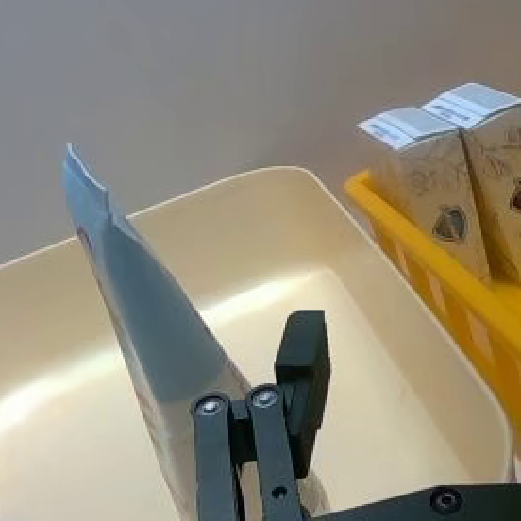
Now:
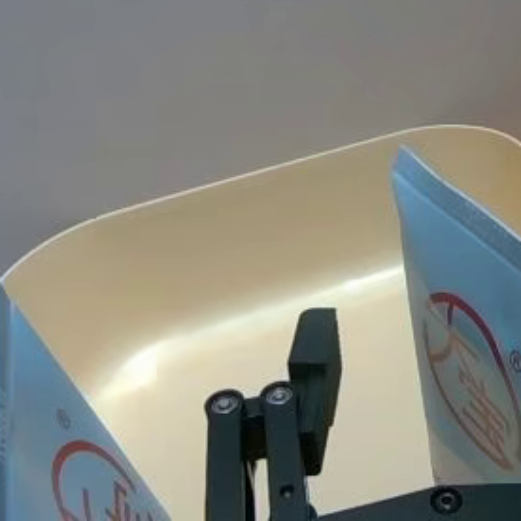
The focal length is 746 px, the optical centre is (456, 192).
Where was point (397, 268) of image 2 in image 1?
[239, 297]
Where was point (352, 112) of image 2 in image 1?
[178, 168]
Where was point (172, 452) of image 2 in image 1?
[33, 465]
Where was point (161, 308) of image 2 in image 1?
[32, 354]
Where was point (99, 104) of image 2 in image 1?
out of view
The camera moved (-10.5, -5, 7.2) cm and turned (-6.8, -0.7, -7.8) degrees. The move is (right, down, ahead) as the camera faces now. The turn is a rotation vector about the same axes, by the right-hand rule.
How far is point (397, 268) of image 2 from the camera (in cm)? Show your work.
Same point in image 1: (239, 297)
Lens distortion: small
With the camera's turn undone = (239, 297) rotated by (6.8, 0.7, 7.8) degrees = (244, 178)
Disparity in x = 244 - 397 = -153 px
Pixels from centre = 244 - 456 = -212 px
Depth = (focal length * move right - pixels from centre * move ahead) / disparity = (746 * (-10.5) - (-212) * 7.2) / (-153) = (-7833 - (-1526.4)) / (-153) = -6306.6 / (-153) = 41.2 cm
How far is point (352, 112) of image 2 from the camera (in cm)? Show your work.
Same point in image 1: (178, 168)
Lens distortion: small
With the camera's turn undone = (178, 168) rotated by (6.8, 0.7, 7.8) degrees = (196, 42)
Disparity in x = 196 - 352 = -156 px
Pixels from centre = 196 - 456 = -260 px
Depth = (focal length * move right - pixels from centre * move ahead) / disparity = (746 * (-10.5) - (-260) * 7.2) / (-156) = (-7833 - (-1872)) / (-156) = -5961 / (-156) = 38.2 cm
